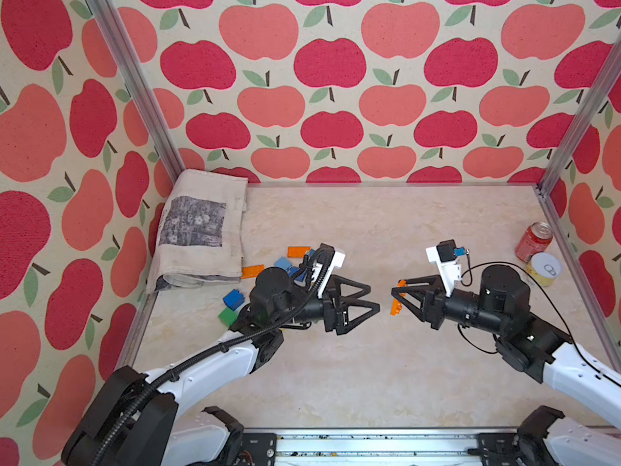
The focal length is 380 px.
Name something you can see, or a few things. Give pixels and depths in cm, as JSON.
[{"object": "folded beige towel", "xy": [198, 241], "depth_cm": 102.1}, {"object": "dark blue lego brick", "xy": [232, 300], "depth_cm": 95.2}, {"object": "red soda can", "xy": [536, 238], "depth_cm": 97.1}]
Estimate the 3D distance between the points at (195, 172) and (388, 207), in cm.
60.1
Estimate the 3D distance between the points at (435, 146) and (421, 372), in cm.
66.8
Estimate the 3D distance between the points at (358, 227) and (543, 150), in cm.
62.0
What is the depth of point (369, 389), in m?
0.838
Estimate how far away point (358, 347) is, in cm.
89.8
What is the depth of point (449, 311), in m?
0.652
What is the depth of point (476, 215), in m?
1.159
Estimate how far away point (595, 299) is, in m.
1.024
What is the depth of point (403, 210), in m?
1.181
